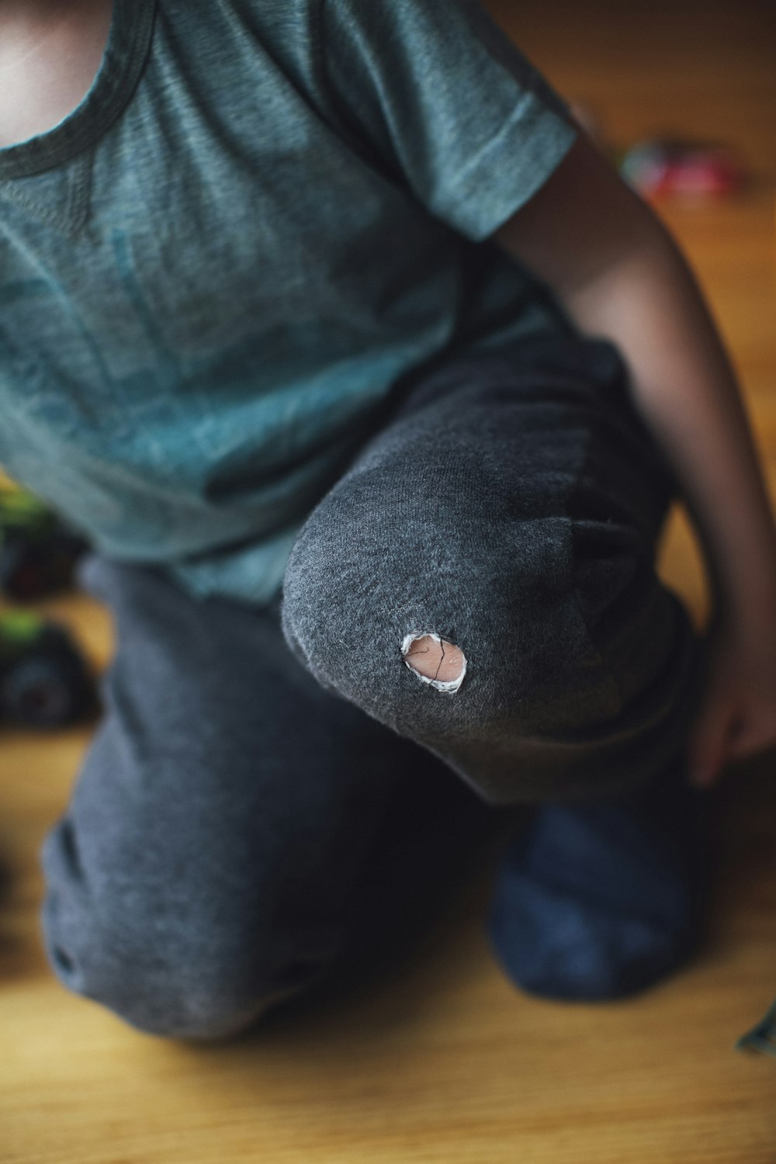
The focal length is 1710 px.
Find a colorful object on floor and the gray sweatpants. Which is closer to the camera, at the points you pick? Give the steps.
Colorful object on floor: pixel (683, 170), depth ≈ 113.3 cm
Gray sweatpants: pixel (340, 704), depth ≈ 64.8 cm
Comparison: 64.8 < 113.3
Closer: gray sweatpants
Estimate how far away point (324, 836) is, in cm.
63.4
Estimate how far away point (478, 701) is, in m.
0.52
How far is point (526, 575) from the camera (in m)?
0.52
